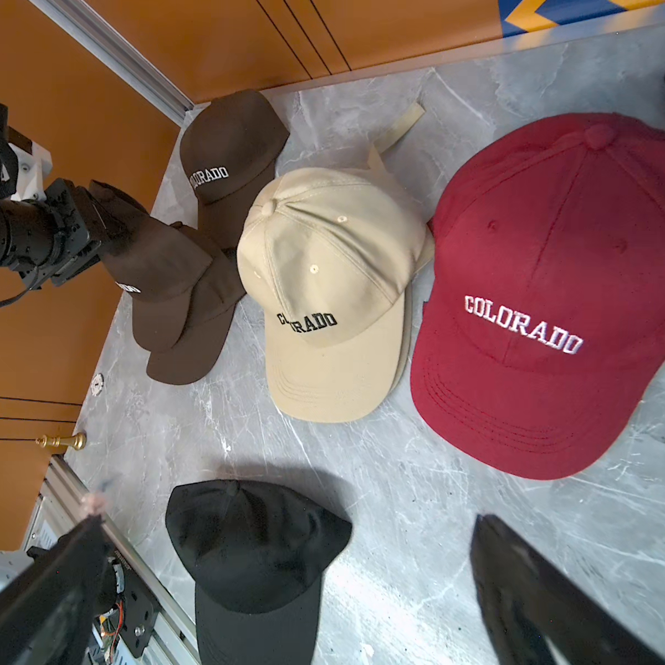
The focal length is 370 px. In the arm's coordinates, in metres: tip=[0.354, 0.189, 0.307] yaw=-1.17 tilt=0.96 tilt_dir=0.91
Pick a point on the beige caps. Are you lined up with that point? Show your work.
Beige caps: pixel (331, 276)
Spot straight below the gripper: (482, 488)
Gap right in the picture ≈ -0.091 m
Gap up in the picture ≈ 0.174 m
Picture right, in the arm's axes = (cos(yaw), sin(yaw)) = (cos(-1.17), sin(-1.17)) = (0.390, -0.921)
Picture up, in the arm's axes = (-sin(yaw), cos(yaw)) = (0.921, 0.390)
Move = gap right * picture right + gap up * picture up = -0.091 * (0.390, -0.921) + 0.174 * (0.921, 0.390) = (0.125, 0.152) m
New position = tip + move = (0.354, 0.189) + (0.125, 0.152) = (0.479, 0.341) m
Distance to move = sqrt(0.125^2 + 0.152^2) = 0.197 m
Lined up (within 0.02 m)? 0.197 >= 0.02, so no
